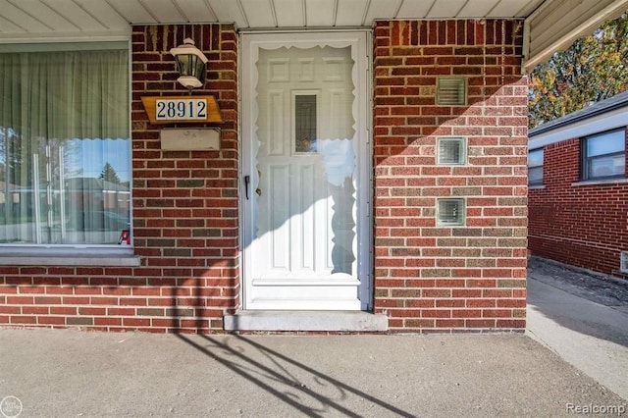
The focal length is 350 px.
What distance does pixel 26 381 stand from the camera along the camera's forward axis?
251cm

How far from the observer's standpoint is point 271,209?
350 centimetres

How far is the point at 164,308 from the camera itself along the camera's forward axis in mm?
3271

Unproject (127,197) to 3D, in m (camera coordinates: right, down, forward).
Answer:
(-1.85, -0.11, 3.45)

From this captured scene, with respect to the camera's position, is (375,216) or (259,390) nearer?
(259,390)

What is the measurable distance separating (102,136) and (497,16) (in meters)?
3.90

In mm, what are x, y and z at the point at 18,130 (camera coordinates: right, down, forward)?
(-2977, -795, 3514)

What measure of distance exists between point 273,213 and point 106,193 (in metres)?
1.67

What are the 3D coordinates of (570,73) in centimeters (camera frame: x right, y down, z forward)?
(1040, -551, 1416)

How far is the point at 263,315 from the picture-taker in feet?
10.8

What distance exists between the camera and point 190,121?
314 centimetres

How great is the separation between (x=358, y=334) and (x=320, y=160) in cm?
170

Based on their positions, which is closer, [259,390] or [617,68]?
[259,390]

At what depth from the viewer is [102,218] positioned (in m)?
3.47

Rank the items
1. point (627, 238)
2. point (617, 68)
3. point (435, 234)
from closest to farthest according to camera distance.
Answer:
point (435, 234), point (627, 238), point (617, 68)

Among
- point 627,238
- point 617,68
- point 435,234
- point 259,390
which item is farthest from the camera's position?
point 617,68

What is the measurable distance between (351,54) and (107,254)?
10.0ft

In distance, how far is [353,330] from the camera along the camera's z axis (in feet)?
10.6

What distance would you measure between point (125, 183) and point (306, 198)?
5.92 ft

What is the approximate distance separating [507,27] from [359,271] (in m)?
2.63

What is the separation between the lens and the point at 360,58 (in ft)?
11.1

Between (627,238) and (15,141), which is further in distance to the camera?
(627,238)

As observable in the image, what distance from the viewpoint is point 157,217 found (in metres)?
3.26
